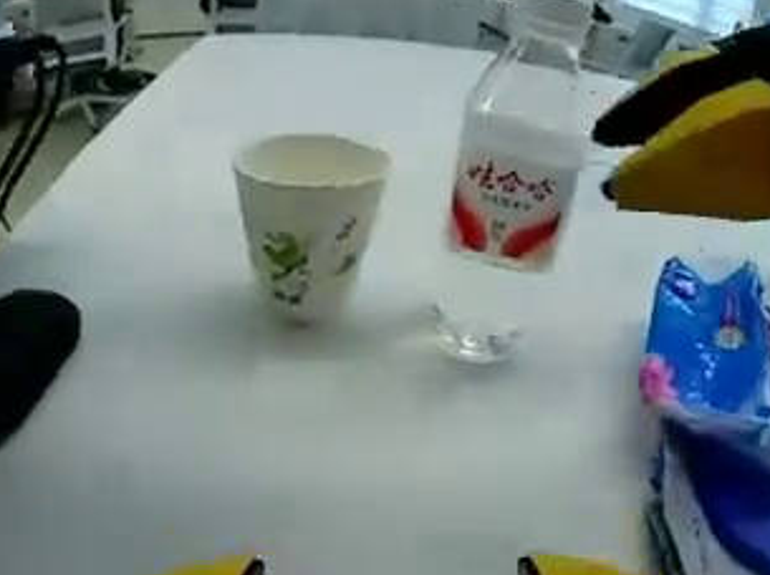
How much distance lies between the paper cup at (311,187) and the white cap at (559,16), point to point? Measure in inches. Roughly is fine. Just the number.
5
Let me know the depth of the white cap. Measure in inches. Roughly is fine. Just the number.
7
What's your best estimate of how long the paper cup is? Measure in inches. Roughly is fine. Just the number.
4
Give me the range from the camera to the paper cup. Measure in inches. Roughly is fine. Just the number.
8
